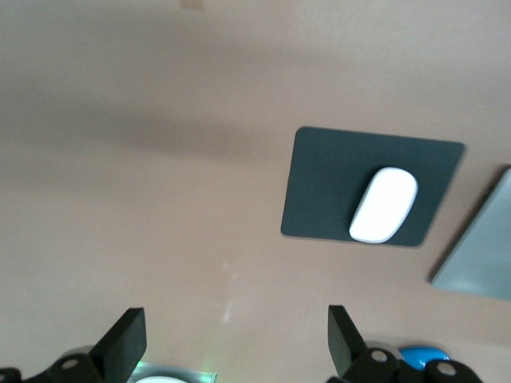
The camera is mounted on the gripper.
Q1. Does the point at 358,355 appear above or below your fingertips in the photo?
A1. Below.

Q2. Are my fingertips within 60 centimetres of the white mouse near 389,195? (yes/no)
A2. Yes.

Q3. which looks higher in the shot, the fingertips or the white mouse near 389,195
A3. The white mouse near 389,195.

